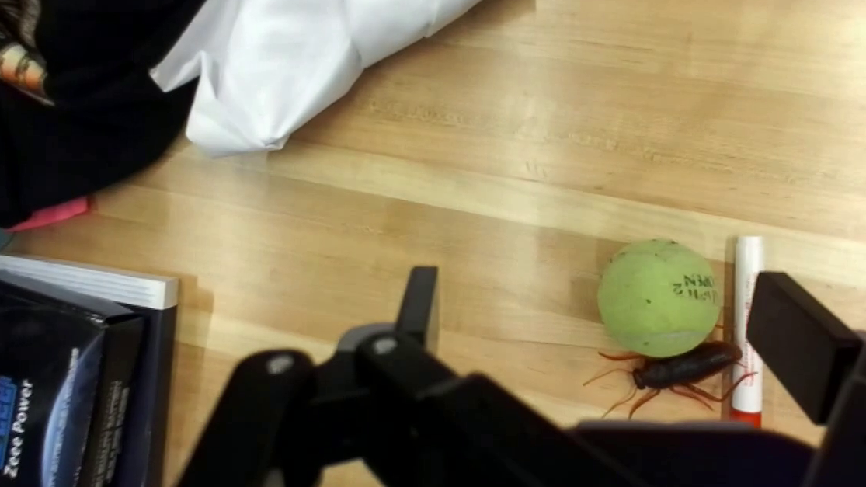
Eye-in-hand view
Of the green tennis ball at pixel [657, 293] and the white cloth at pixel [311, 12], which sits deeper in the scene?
the white cloth
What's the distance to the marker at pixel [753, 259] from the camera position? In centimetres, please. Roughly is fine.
about 32 cm
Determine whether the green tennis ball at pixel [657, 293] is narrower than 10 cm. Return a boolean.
true
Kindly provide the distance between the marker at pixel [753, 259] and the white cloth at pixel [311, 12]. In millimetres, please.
about 301 mm
